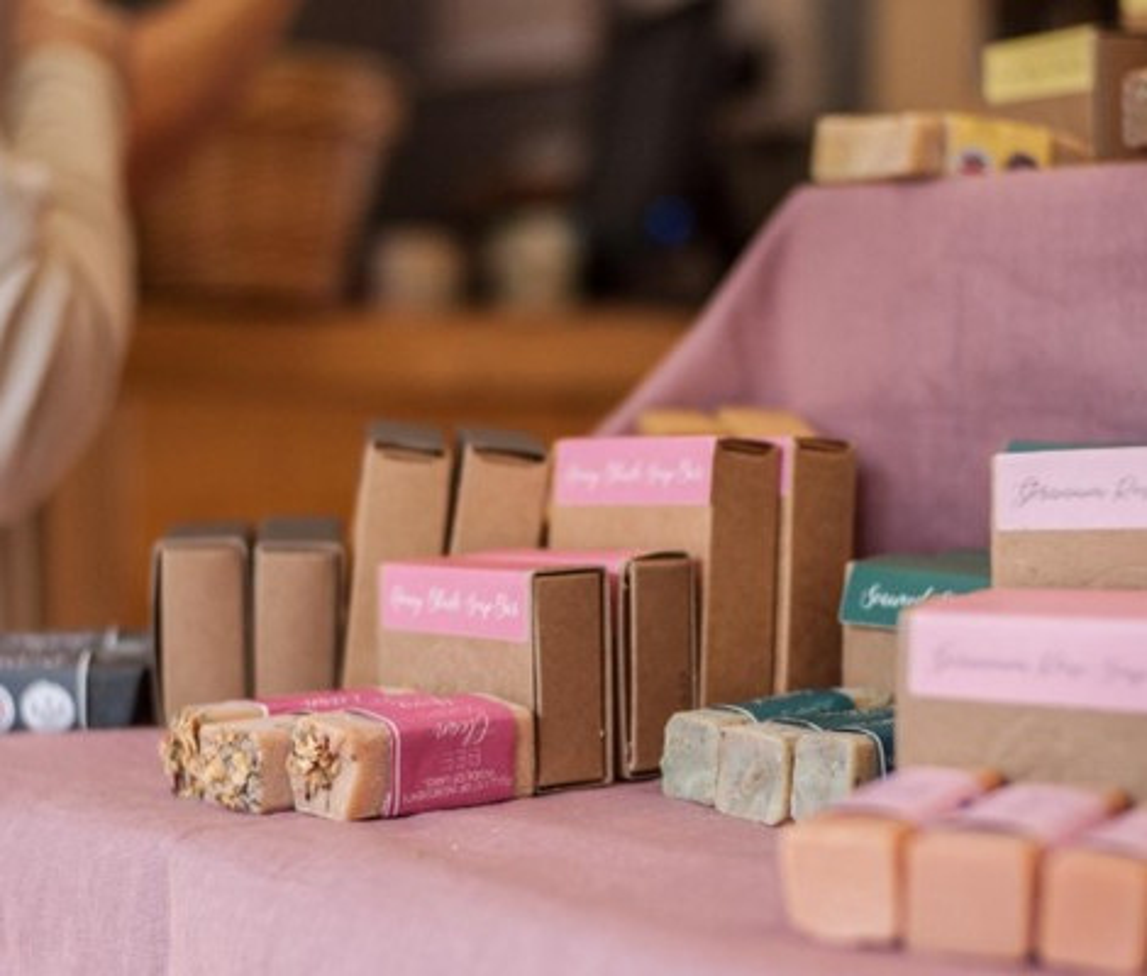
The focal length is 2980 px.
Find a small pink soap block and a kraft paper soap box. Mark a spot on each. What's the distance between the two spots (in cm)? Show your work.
Small pink soap block: at (865, 852), depth ≈ 76.6 cm
Kraft paper soap box: at (391, 525), depth ≈ 103.8 cm
Difference across the image ≈ 16.0 cm
Depth difference = 103.8 - 76.6 = 27.2 cm
Distance = √(difference across the image² + depth difference²) = √(16.0² + 27.2²) = 31.6 cm
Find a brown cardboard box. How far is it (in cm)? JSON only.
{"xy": [691, 523], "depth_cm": 99.1}
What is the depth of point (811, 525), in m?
1.017
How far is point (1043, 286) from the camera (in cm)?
102.7
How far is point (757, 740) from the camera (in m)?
0.902
